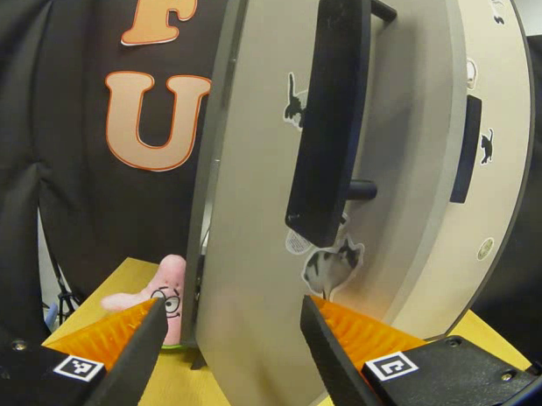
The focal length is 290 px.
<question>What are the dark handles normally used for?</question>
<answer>Pulling doors open</answer>
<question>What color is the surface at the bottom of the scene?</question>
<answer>Yellow</answer>
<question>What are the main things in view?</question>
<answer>Cabinet with handles, animal stickers, pink plush toy, large letters, gripper fingers</answer>
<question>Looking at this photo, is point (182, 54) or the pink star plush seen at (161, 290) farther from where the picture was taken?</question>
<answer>Between the pink star plush seen at (161, 290) and point (182, 54), the one that lies farther from the camera is point (182, 54).</answer>
